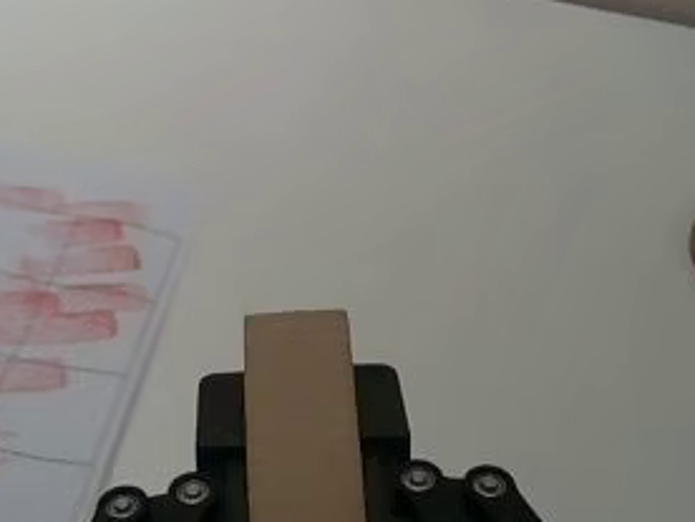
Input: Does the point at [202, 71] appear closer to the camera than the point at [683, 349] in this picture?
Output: no
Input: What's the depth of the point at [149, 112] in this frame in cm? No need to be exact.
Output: It's about 41 cm away.
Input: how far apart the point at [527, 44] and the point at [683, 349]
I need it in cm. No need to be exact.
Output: 18 cm
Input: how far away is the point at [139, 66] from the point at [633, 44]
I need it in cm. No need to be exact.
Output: Around 25 cm.
